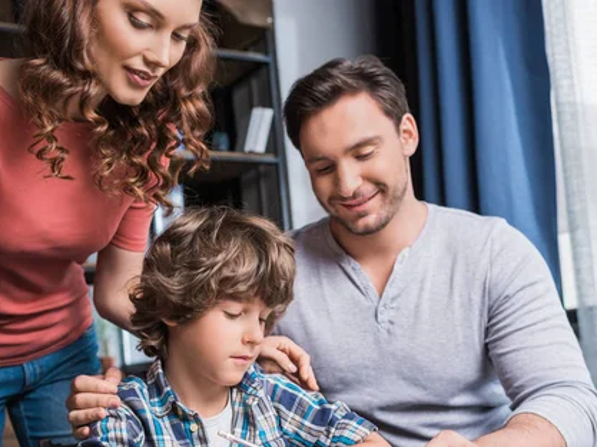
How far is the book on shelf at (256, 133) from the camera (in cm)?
332.0
